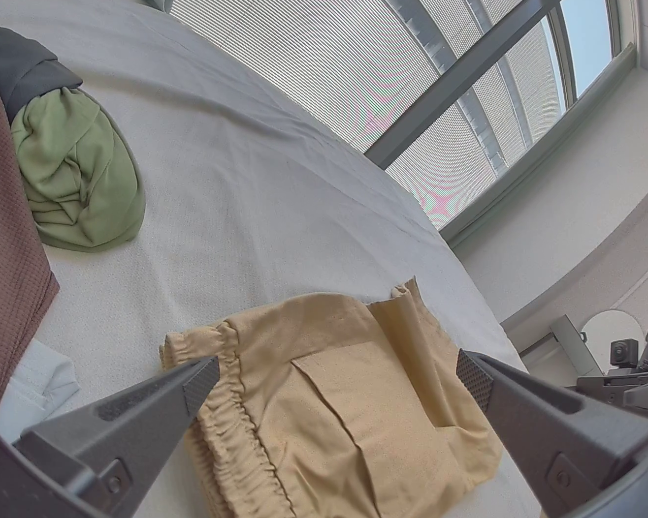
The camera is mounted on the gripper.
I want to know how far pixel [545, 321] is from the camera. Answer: 184.5 cm
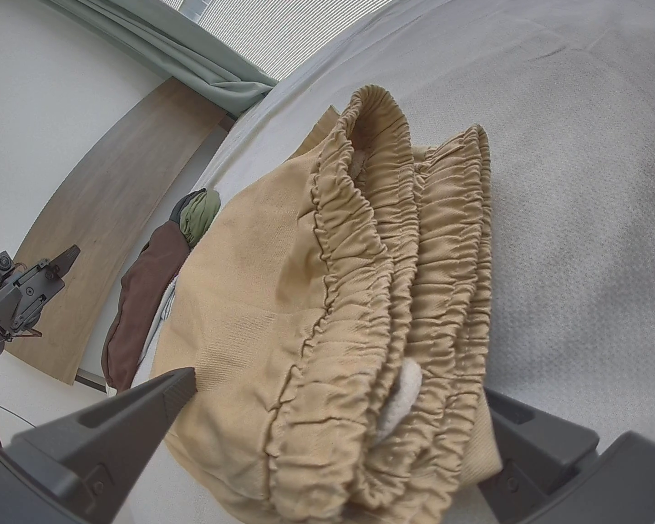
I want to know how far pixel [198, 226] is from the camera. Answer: 38.3 cm
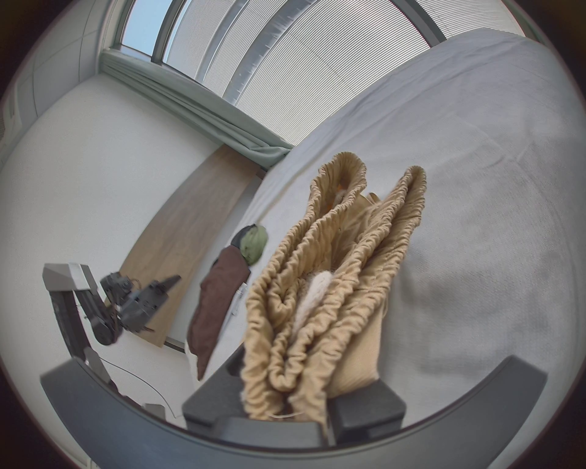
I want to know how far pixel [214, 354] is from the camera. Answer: 33.0 cm
